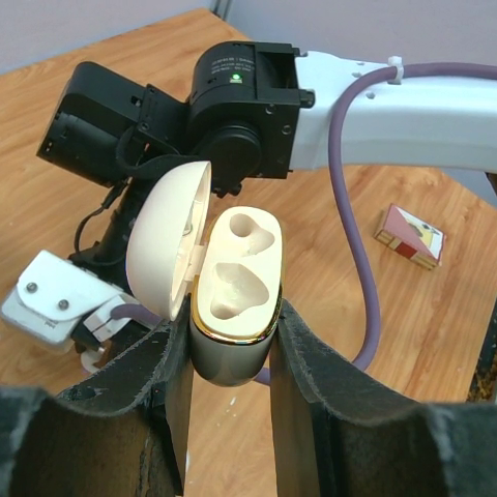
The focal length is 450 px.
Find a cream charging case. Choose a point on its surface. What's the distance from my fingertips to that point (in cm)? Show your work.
Where the fingertips would meet: at (233, 305), depth ≈ 14.9 cm
Cream charging case: at (222, 268), depth ≈ 11.8 cm
Forward = object depth − fingertip depth = 11.8 − 14.9 = -3.1 cm
Right of the fingertips ≈ -0.3 cm
Down from the fingertips ≈ -1.3 cm
Straight-line distance = √(forward² + right² + down²) = √((-3.1)² + (-0.3)² + (-1.3)²) = 3.4 cm
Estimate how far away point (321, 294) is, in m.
0.537
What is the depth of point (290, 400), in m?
0.087
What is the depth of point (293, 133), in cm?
26.0
